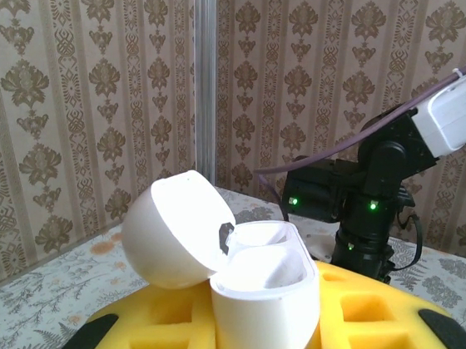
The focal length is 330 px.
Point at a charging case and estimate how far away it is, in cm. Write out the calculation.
Pixel: (181, 239)
Opposite edges: (152, 184), (307, 342)
Apparent span = sqrt((307 - 152)^2 + (342 - 184)^2) = 221 px
True span: about 4.1 cm
Distance = focal length * true span / apparent span = 330 * 4.1 / 221 = 6.1 cm
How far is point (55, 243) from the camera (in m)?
0.60
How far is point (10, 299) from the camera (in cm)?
46.9
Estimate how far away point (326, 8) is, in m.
0.68
